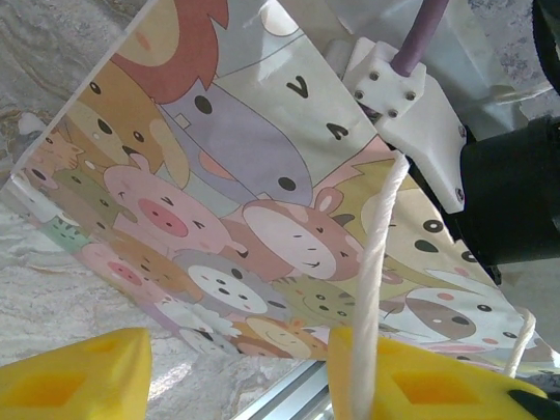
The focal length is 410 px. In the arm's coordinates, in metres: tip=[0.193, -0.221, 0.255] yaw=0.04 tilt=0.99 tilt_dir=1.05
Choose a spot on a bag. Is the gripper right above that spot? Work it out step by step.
Bag: at (208, 186)
Where the gripper would land: (11, 341)
Error right in the picture ~ 0.022 m
Error up in the picture ~ 0.060 m
Picture right, in the arm's axes = (cos(yaw), sin(yaw)) = (cos(0.04), sin(0.04)) = (0.999, 0.040)
Picture up, in the arm's axes = (-sin(yaw), cos(yaw)) = (-0.040, 0.999)
Move = error right * picture right + error up * picture up = 0.022 * (0.999, 0.040) + 0.060 * (-0.040, 0.999) = (0.020, 0.061) m
Target = tip + move = (0.193, -0.221) + (0.020, 0.061) = (0.213, -0.160) m
Distance to move = sqrt(0.020**2 + 0.061**2) = 0.064 m
Lined up (within 0.02 m)? 0.064 >= 0.02, so no
